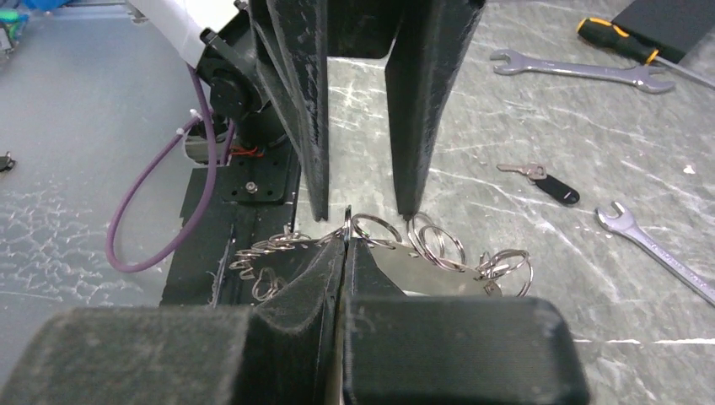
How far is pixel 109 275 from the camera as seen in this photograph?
36.9 cm

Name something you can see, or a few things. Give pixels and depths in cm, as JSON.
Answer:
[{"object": "black tag", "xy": [556, 189], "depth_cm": 39.2}]

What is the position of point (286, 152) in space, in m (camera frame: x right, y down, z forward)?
(-0.091, -0.057, 0.427)

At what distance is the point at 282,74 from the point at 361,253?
0.255 ft

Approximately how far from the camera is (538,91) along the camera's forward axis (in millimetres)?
470

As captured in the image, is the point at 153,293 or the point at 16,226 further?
the point at 16,226

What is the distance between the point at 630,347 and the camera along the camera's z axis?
1.028ft

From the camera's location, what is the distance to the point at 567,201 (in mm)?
383

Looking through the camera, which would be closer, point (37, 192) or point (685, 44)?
point (37, 192)

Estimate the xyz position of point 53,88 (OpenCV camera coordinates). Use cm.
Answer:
(-44.5, -16.1, 51.9)

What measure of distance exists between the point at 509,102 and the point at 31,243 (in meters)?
0.58

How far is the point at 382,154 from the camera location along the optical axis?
43.1 centimetres

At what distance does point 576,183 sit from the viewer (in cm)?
39.8

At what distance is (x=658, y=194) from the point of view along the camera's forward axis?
0.39 metres

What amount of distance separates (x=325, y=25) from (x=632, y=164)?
43.0 centimetres

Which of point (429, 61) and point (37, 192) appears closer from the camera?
point (429, 61)

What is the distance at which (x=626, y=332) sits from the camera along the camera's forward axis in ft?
1.05

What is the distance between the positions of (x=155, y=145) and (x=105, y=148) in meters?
0.07
